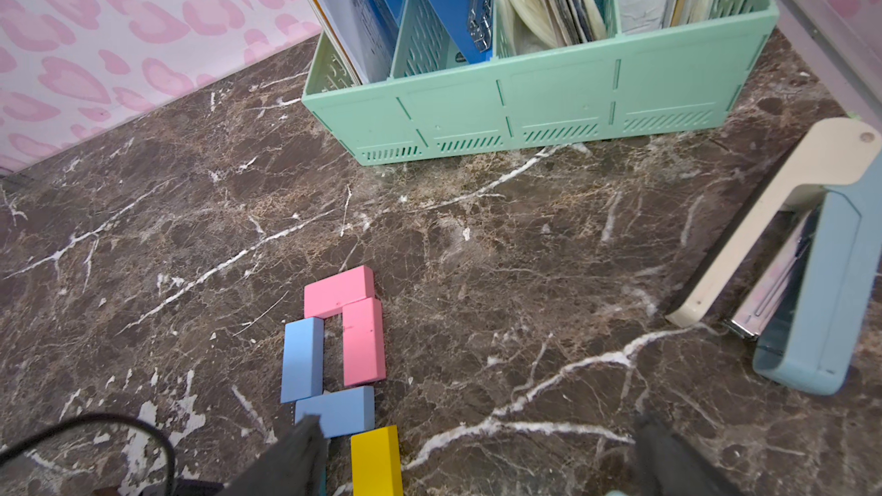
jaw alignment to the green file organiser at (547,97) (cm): right: 5.0; up: 6.6
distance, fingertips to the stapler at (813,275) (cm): 20.9
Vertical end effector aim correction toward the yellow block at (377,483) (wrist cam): down
